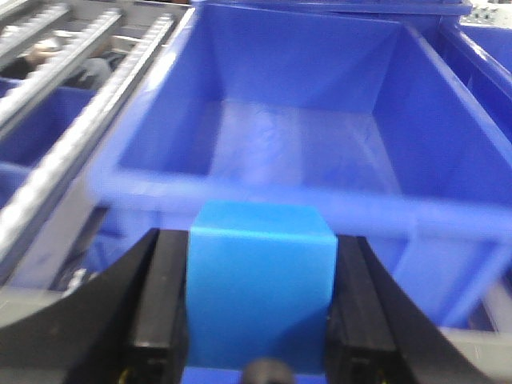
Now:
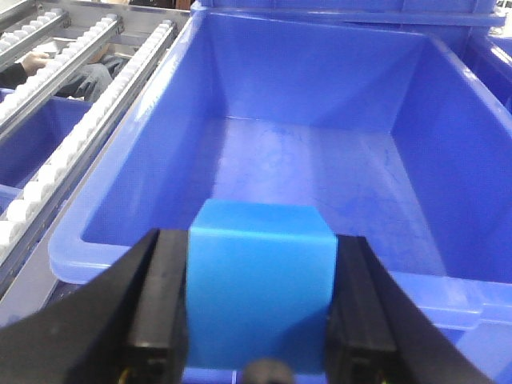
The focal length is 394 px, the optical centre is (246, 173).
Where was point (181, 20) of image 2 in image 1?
[179, 13]
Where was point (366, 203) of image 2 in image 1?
[347, 171]
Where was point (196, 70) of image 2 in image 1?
[196, 54]
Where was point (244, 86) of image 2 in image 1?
[239, 71]
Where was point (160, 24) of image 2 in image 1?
[160, 17]
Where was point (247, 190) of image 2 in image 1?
[242, 161]
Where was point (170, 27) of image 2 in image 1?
[170, 20]
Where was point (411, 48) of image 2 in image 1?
[388, 35]
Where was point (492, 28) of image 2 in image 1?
[460, 16]
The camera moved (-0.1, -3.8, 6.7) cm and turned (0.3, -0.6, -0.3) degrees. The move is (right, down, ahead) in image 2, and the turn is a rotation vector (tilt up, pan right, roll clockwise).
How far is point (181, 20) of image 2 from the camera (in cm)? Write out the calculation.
Same point in image 1: (179, 13)
Lens distortion: small
Without the rotation = (179, 13) rotated by (-0.3, 0.6, 0.3) degrees = (184, 15)
Shift in y = 15 − 20 = -5 px, too small to triangulate
Estimated depth ≈ 108.1 cm
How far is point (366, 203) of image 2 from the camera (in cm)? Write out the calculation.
Same point in image 1: (347, 171)
Lens distortion: small
Without the rotation = (347, 171) rotated by (-0.3, 0.6, 0.3) degrees = (351, 174)
Shift in y = 174 − 203 = -29 px
Pixels from centre = 174 − 173 = 1 px
Depth = (focal length × move down − pixels from centre × move ahead) / shift = (394 × (-3.8) − 1 × 6.7) / (-29) = (-1497.2 − 6.7) / (-29) = -1503.9 / (-29) = 51.9 cm
